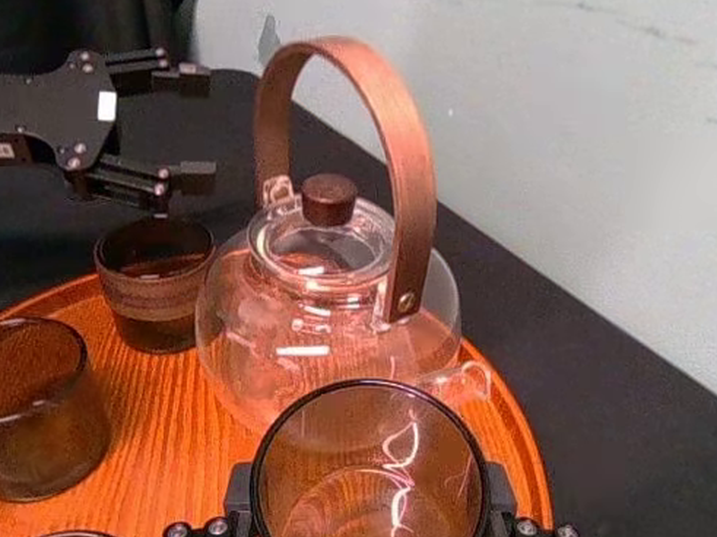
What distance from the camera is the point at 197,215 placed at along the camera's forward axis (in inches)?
19.32

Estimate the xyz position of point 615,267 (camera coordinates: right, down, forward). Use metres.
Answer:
(0.174, 0.000, 0.391)

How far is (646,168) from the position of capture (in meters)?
0.354

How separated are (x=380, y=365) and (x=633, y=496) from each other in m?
0.149

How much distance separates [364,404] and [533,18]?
31.8 centimetres

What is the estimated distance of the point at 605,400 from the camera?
337 millimetres

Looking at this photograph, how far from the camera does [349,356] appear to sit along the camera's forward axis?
259 mm

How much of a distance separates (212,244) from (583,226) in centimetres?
25.2

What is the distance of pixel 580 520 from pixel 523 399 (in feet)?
0.259

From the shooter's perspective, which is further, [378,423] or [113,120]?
[113,120]

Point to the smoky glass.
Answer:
[367, 483]

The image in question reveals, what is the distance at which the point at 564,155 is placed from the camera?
40.3 cm

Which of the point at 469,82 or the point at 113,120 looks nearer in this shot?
the point at 113,120

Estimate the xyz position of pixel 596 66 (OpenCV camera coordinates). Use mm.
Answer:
(147, -124, 365)

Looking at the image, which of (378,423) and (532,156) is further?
(532,156)

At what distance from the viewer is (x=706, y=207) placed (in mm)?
329

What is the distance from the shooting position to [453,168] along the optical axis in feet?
1.666

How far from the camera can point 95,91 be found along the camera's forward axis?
0.318 m
